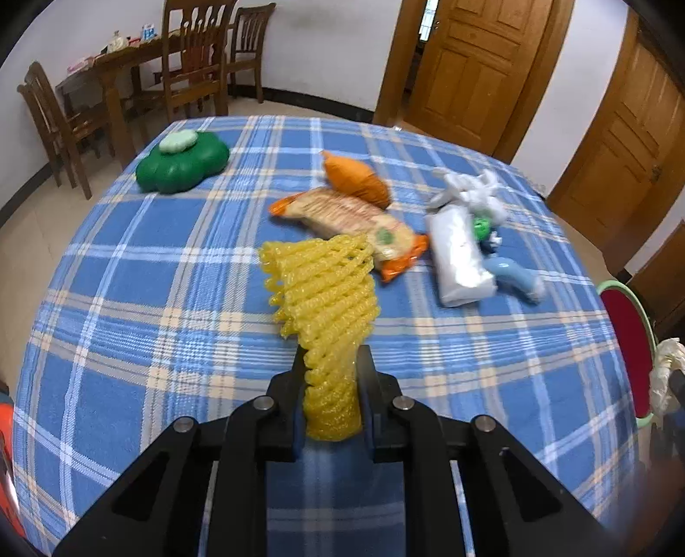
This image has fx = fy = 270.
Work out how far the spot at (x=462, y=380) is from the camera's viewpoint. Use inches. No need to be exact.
5 in.
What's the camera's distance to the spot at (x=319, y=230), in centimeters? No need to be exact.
18 cm.
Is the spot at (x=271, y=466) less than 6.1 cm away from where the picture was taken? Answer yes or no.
No.
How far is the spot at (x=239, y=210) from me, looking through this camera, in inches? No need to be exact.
7 in.
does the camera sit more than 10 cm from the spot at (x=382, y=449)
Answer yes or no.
No.
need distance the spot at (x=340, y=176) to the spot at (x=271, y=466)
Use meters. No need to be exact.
0.18 m.
